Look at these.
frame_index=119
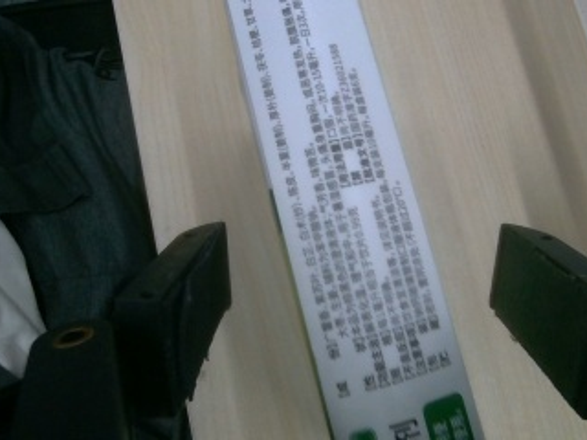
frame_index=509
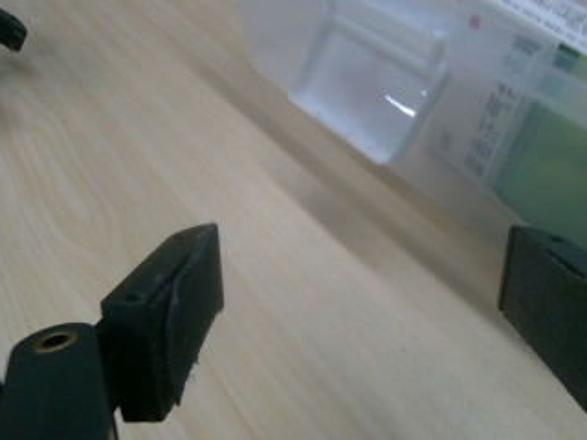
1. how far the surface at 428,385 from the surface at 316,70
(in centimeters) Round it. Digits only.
15
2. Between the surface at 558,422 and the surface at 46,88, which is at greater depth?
surface at 46,88
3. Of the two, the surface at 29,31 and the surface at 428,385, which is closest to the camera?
surface at 428,385
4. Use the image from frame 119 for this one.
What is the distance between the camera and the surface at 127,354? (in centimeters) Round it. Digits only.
7
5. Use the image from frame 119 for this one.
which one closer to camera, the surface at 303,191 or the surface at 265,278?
surface at 303,191
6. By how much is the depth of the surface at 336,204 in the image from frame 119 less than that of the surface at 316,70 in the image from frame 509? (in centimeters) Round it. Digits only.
11
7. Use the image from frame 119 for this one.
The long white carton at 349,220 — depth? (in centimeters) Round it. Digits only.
7
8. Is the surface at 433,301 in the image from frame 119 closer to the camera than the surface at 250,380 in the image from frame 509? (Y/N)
Y
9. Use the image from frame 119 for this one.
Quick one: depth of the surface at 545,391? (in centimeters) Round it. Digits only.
16
